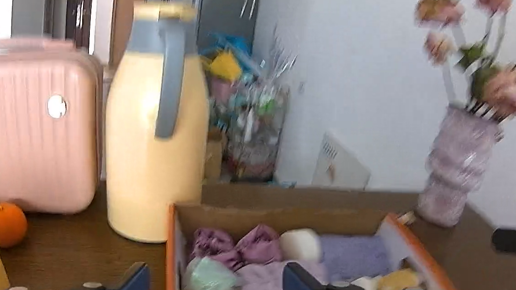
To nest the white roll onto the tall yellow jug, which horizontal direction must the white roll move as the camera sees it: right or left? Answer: left
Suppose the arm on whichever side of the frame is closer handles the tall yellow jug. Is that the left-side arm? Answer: yes
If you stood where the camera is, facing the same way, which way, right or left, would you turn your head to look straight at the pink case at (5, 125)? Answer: left
